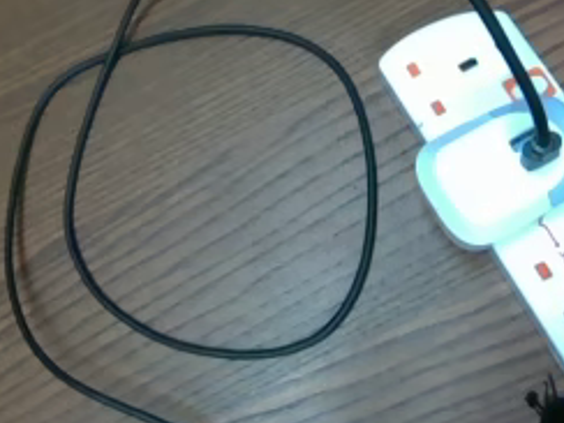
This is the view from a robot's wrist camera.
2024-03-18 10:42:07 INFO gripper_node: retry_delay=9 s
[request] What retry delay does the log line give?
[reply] The retry delay is 9 s.
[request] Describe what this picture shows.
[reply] A black cable lies in a loop on a brown wood-grain surface, beside a white power strip with a white plug-in adapter on it.
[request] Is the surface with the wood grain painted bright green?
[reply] No, it's brown.
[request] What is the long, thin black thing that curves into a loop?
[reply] It is a black cable.
[request] How far back from the lens is the white adapter block at <491, 174>, in meters? Format: JSON
[reply] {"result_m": 0.323}
